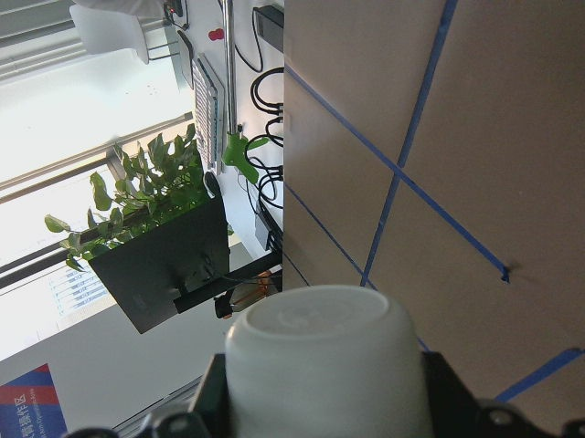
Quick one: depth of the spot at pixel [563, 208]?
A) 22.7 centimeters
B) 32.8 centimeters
B) 32.8 centimeters
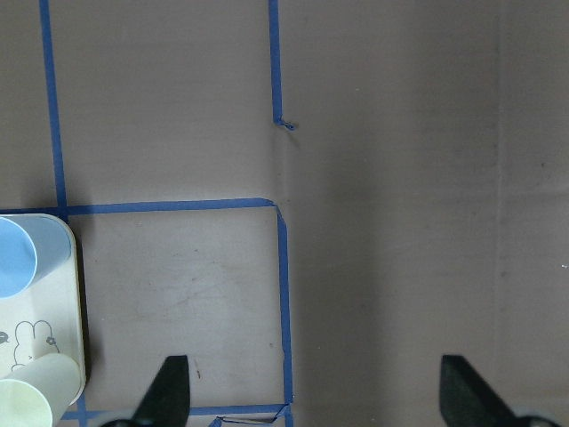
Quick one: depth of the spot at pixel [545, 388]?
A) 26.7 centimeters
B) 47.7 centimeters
B) 47.7 centimeters
